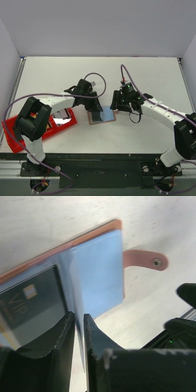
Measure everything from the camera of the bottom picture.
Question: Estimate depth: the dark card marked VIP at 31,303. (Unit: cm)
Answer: 14.2

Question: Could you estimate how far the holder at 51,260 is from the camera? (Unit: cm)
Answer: 14.5

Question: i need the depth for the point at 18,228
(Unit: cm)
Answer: 11.8

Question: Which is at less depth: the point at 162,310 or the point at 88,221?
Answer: point at 88,221

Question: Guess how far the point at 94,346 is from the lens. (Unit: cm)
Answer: 7.8

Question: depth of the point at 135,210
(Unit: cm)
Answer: 18.7

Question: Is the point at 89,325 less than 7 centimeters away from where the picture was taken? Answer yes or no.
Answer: No

